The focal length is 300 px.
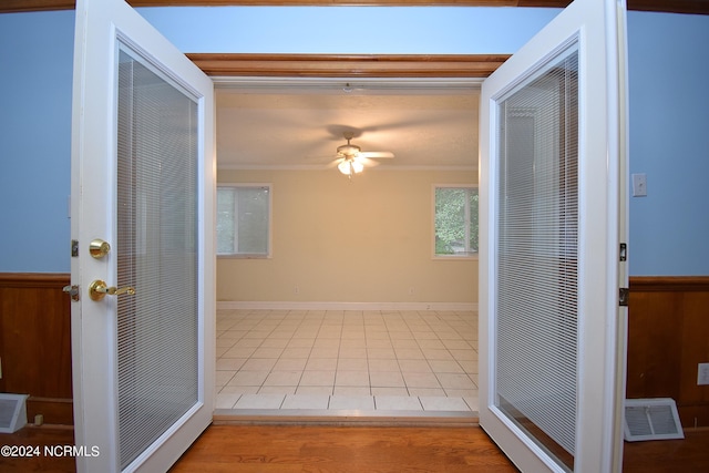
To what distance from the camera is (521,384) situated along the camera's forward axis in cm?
139

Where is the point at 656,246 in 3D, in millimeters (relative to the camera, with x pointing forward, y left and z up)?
(1643, -1633, -54)

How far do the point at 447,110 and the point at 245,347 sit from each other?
3.02m

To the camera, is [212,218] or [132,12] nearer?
[132,12]

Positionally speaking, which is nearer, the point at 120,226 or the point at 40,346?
the point at 120,226

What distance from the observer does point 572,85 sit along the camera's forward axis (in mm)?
1132

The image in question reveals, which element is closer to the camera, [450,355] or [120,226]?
[120,226]

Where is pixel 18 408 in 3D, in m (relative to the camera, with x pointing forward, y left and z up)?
(1.67, 1.85, -0.94)

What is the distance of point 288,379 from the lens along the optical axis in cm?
234

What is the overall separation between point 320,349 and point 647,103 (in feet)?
9.94

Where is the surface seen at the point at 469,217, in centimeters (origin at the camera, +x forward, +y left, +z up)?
(491, -185, 30)

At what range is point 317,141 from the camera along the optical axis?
3541mm

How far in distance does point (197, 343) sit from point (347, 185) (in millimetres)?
3596

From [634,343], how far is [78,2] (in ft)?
9.20

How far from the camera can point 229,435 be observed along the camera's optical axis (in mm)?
1592

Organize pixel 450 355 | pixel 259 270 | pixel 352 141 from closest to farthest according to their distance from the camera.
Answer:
1. pixel 450 355
2. pixel 352 141
3. pixel 259 270

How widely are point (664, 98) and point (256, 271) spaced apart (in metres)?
4.73

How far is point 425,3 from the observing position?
5.27ft

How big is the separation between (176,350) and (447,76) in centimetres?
192

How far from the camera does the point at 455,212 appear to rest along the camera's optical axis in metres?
4.90

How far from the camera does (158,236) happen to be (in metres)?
1.33

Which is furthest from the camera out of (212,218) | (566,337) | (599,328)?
(212,218)

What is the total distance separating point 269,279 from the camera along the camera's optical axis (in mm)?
4836
